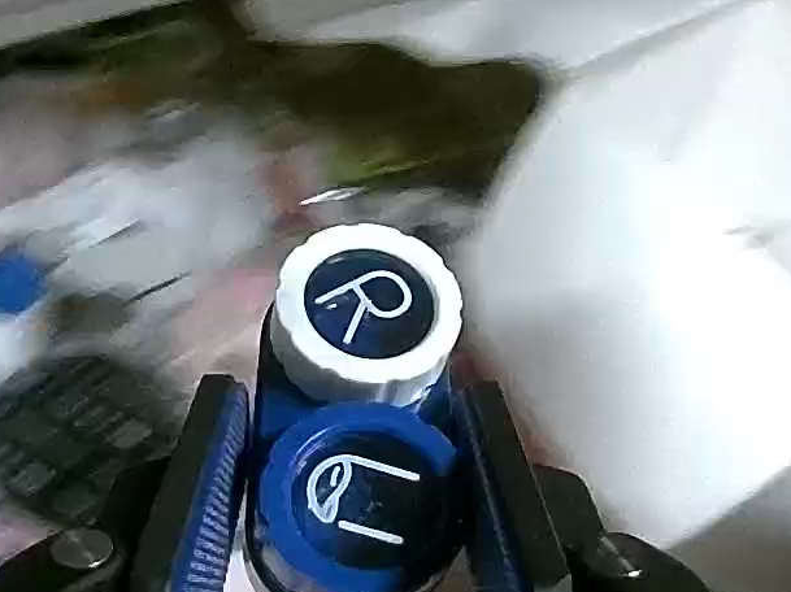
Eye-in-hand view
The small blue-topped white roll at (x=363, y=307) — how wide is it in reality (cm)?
2.7 cm
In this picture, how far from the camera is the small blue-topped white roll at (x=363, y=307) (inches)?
4.5 in
